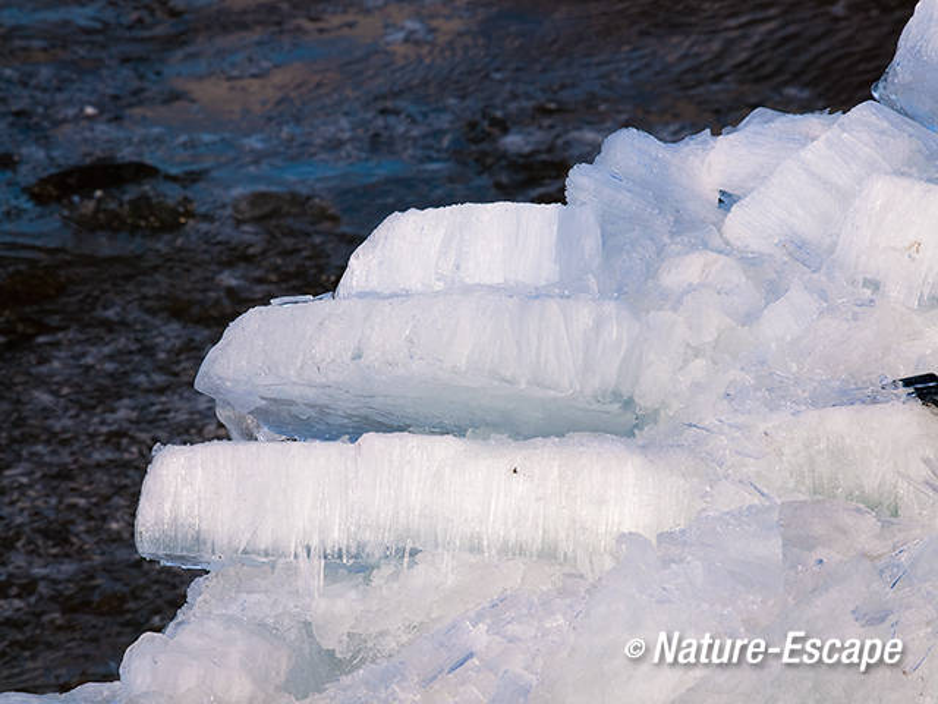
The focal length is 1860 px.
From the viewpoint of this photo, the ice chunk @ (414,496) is 1763 millimetres away.
